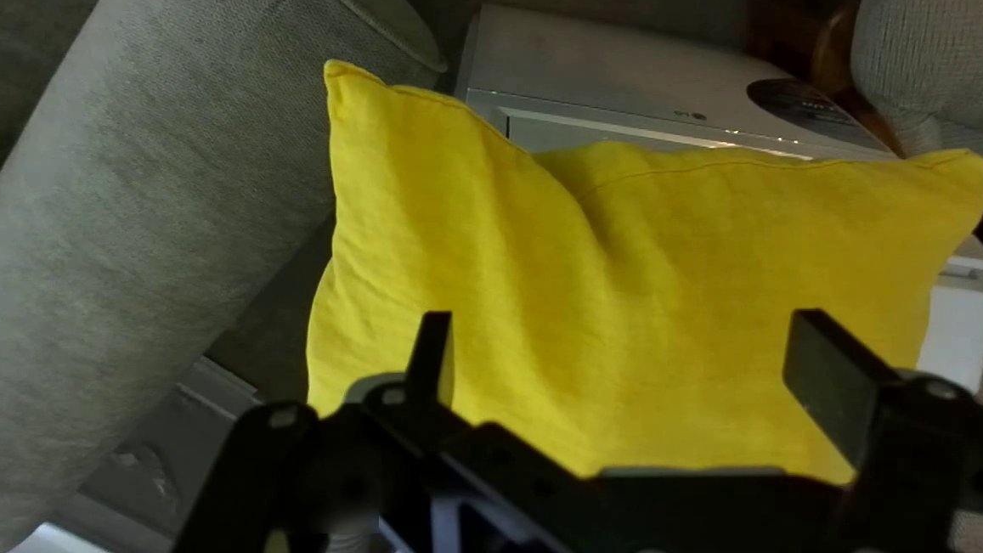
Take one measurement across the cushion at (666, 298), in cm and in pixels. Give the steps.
Actual size ≈ 34.4 cm
Endpoints: (331, 250), (924, 335)
Apparent size = √((924 − 331)² + (335 − 250)²) = 599 px
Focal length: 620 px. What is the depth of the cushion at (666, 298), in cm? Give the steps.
Distance from the camera = focal length × actual size / apparent size = 620 × 34.4 / 599 = 35.6 cm
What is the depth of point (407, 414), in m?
0.110
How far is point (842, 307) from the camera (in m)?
0.341
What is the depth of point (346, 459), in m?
0.111
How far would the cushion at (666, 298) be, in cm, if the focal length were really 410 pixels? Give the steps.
Distance from the camera = focal length × actual size / apparent size = 410 × 34.4 / 599 = 23.5 cm
